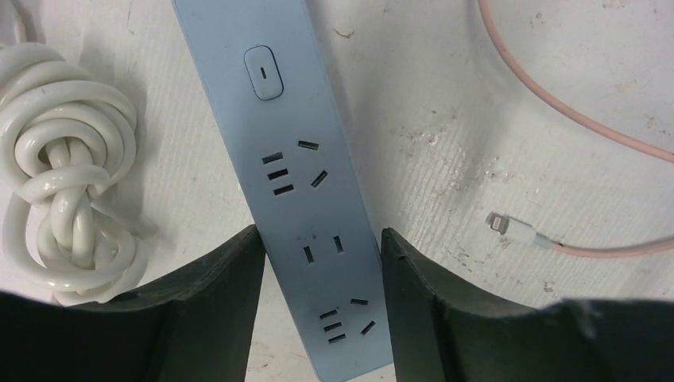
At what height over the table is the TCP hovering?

20 millimeters

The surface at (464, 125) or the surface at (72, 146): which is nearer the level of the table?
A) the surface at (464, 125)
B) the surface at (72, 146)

A)

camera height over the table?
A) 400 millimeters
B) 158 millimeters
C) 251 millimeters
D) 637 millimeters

B)

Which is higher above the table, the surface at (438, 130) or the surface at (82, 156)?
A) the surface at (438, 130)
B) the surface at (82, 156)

B)

